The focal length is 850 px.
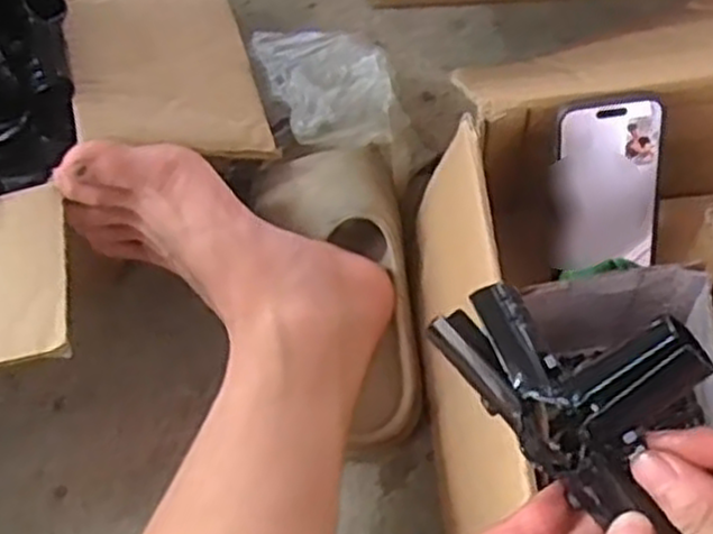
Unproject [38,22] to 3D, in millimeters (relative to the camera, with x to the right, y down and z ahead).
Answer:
(-207, -159, 559)

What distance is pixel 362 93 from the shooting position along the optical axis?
24.75 inches

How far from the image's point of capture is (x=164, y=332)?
0.641 m

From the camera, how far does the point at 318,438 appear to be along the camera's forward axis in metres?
0.457

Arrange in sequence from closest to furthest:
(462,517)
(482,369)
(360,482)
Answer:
(482,369), (462,517), (360,482)

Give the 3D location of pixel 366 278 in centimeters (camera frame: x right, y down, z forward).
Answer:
(0.7, 0.8, 55.0)

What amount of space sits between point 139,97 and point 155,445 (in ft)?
0.791

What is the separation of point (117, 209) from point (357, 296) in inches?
6.30

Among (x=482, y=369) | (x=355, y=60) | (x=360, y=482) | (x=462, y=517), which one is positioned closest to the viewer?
(x=482, y=369)

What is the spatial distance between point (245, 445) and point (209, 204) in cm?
15.8

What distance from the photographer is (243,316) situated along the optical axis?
1.642 ft

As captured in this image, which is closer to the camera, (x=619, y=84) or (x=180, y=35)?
(x=619, y=84)

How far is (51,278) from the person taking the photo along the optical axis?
1.572 ft

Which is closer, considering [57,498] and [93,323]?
[57,498]

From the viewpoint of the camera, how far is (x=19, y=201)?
0.516m

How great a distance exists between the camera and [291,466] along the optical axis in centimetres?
43.2

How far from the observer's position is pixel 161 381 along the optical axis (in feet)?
2.040

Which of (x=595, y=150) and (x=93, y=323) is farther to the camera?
(x=93, y=323)

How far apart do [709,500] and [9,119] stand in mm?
471

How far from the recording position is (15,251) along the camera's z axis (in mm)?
492

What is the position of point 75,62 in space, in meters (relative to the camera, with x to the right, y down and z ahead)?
(-0.188, -0.137, 0.573)

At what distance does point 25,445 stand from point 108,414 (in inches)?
2.27

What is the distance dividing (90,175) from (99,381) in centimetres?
17.2
